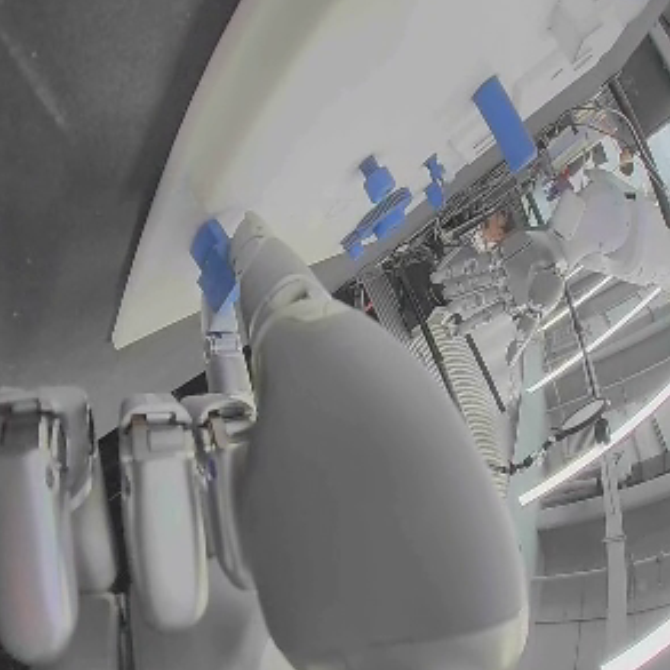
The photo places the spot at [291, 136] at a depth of 8 cm.
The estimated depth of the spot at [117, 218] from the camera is 8 cm.
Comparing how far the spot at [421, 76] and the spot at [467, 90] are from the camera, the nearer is the spot at [421, 76].
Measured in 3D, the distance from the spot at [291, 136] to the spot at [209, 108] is 2 cm.
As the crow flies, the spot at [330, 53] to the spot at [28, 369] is 17 cm.
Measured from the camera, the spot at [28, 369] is 10 cm away.
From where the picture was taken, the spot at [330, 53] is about 6 cm away.
